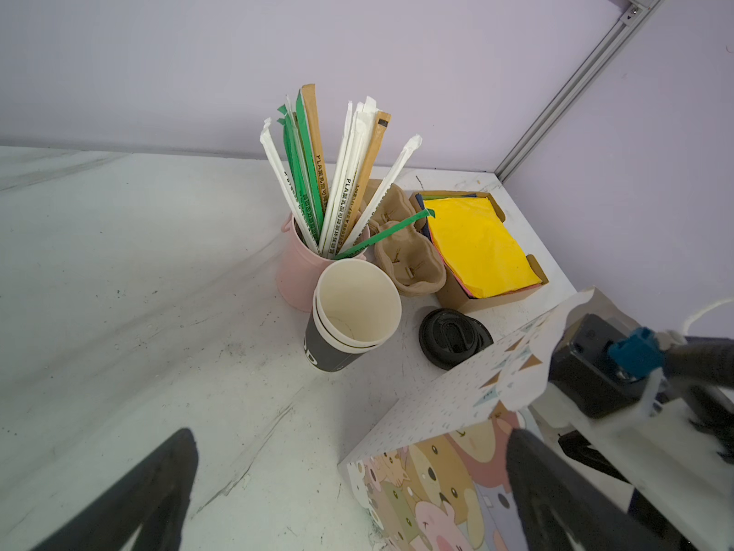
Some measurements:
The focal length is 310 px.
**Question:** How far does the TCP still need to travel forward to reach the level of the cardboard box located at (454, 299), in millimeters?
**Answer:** 350 millimeters

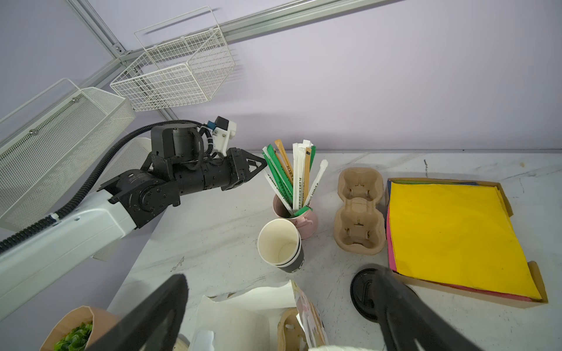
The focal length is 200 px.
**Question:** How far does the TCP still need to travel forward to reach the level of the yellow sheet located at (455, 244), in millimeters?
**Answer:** 216 millimeters

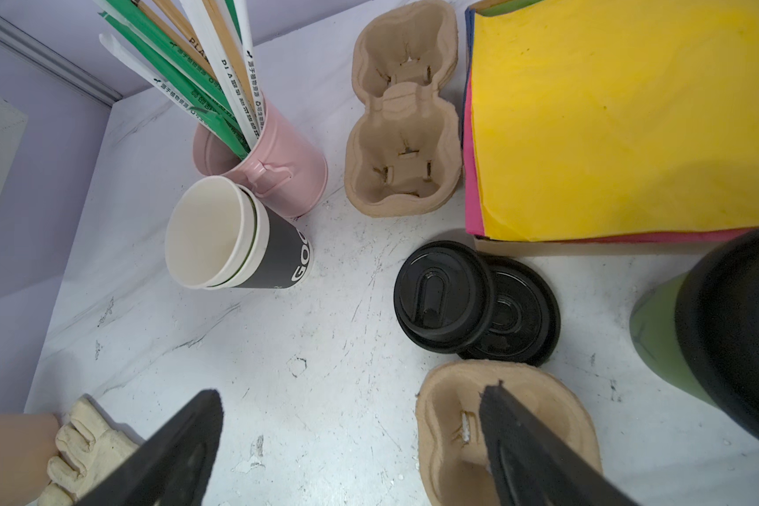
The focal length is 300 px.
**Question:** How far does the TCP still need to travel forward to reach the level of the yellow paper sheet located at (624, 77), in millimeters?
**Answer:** 174 millimeters

